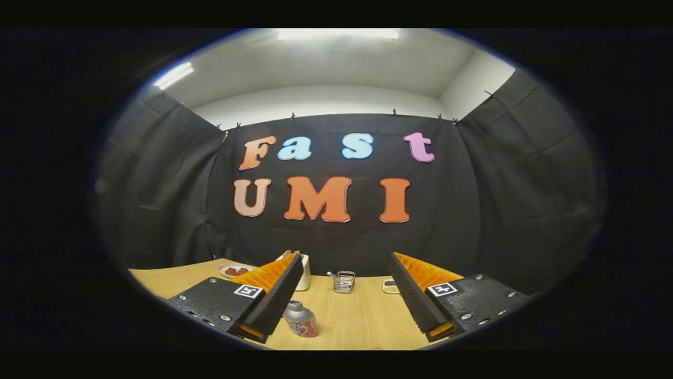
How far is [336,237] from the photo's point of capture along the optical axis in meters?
0.96

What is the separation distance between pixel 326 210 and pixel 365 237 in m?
0.29

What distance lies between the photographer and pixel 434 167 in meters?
0.99

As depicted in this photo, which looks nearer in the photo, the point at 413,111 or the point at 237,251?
the point at 237,251

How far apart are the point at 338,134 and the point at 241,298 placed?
1.16 meters

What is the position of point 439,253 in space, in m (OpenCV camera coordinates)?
(0.602, 0.405, 0.883)

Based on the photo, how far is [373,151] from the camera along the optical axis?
104.1 cm

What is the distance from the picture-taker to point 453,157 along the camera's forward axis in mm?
981

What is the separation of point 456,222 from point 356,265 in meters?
0.69

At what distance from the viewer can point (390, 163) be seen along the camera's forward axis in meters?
1.02

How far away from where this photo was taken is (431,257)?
88.5cm

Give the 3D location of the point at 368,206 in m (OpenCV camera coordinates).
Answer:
(0.151, 0.067, 0.977)

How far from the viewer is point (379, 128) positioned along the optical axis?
107.9cm

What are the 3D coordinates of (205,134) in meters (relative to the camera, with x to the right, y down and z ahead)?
(-1.110, -0.577, 0.979)

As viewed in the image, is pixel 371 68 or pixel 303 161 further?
pixel 371 68

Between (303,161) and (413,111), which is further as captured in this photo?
(413,111)

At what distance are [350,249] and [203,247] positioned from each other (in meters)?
1.05

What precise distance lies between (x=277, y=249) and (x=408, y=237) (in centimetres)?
80.1

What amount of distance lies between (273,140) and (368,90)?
1508mm

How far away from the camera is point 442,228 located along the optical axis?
0.91 meters

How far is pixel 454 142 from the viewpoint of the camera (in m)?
1.00
